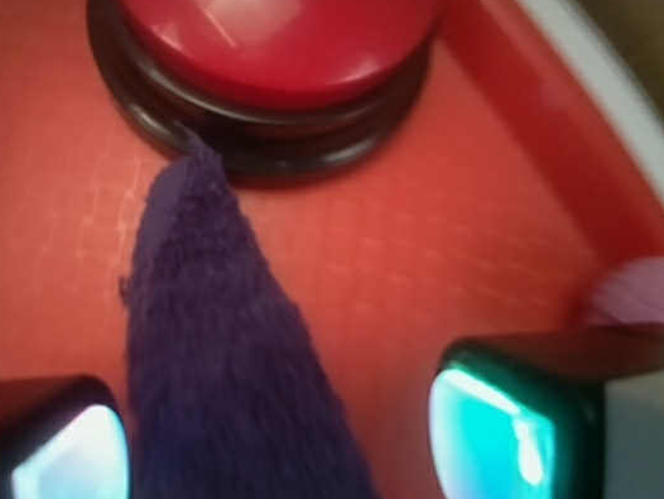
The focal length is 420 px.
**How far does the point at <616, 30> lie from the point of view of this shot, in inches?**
Its depth is about 5.8 in.

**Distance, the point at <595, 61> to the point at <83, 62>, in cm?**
I'd say 16.0 cm.

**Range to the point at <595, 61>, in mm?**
It's roughly 143 mm from the lens.

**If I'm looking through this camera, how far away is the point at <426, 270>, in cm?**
Looks like 11.0 cm.

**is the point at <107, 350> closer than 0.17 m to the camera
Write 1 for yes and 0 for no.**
1

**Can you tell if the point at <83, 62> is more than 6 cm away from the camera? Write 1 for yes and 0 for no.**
1

